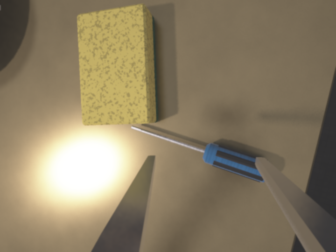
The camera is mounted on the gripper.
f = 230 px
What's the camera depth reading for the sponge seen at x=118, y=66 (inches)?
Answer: Approximately 8.1 in.
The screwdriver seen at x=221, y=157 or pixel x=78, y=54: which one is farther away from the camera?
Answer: I think pixel x=78, y=54.
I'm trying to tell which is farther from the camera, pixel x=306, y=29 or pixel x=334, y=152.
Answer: It would be pixel x=334, y=152.
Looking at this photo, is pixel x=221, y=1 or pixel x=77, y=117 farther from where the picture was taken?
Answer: Looks like pixel x=77, y=117.
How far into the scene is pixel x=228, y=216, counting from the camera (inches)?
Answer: Roughly 8.5 in from the viewpoint.
